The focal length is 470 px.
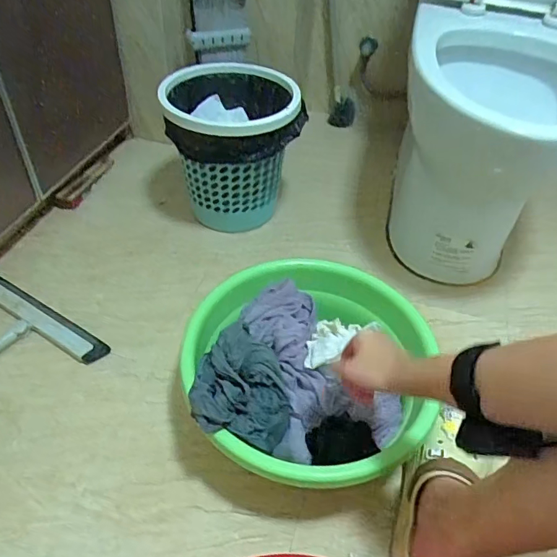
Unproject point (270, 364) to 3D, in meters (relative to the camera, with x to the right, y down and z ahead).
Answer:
(-0.010, 0.116, 0.634)

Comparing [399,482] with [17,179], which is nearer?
[399,482]

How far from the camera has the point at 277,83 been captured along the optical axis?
3.109 feet

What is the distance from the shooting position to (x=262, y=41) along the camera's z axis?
1074 mm

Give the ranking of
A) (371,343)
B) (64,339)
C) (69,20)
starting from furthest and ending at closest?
1. (69,20)
2. (64,339)
3. (371,343)

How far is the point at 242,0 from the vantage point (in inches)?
39.04

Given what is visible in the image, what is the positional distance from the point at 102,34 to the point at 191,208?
0.441 meters

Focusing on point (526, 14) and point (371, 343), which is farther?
point (526, 14)

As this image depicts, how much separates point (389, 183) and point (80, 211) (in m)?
0.706

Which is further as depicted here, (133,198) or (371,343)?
(133,198)

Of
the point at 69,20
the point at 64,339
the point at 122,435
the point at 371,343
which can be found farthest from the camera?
the point at 69,20

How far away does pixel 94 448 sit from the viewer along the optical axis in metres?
0.687

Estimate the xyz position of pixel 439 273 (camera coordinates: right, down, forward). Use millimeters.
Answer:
(319, -10, 927)

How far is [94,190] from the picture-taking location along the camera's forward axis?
1.046 metres

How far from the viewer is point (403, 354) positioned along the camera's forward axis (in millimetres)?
486

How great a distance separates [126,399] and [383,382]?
0.438 metres

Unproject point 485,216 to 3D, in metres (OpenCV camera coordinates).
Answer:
(0.356, -0.107, 0.806)

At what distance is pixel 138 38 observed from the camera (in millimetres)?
1045

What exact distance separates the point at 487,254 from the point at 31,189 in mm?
899

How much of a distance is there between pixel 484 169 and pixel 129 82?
831 mm

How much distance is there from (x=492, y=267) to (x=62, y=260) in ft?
2.772

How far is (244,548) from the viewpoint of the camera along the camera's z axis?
0.601 metres

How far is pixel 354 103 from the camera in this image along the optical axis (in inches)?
50.08
